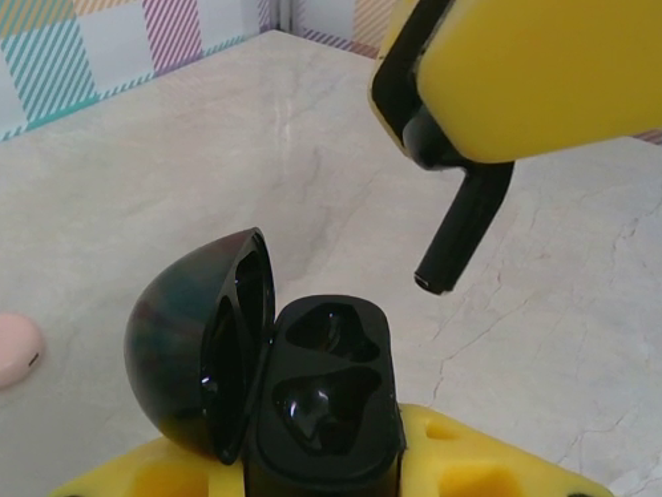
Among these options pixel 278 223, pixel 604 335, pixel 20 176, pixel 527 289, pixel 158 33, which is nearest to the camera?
pixel 604 335

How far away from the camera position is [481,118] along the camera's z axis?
2.42 inches

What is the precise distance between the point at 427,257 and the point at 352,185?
1.300 ft

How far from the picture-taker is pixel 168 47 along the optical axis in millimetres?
661

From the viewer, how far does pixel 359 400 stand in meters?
0.08

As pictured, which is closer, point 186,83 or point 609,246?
point 609,246

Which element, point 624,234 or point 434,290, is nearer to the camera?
point 434,290

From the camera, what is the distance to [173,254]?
1.283ft

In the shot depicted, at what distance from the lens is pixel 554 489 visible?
2.43 inches

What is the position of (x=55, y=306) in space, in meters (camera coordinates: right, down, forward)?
(-0.185, 0.039, 0.345)

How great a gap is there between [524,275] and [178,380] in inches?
14.65

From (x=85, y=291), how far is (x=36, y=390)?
0.260 feet

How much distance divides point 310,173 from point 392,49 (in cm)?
40.5

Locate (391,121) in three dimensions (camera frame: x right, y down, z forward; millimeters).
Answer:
(9, -20, 81)

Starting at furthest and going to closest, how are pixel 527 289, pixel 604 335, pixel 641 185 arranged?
pixel 641 185 > pixel 527 289 > pixel 604 335

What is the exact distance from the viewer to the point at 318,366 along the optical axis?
0.264ft

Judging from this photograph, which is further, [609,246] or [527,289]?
[609,246]

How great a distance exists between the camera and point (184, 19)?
668mm

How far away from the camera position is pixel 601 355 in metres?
0.34

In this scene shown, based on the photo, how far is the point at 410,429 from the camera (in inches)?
2.96

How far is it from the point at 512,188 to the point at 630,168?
140 mm

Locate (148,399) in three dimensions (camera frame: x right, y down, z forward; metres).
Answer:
(-0.022, 0.018, 0.063)
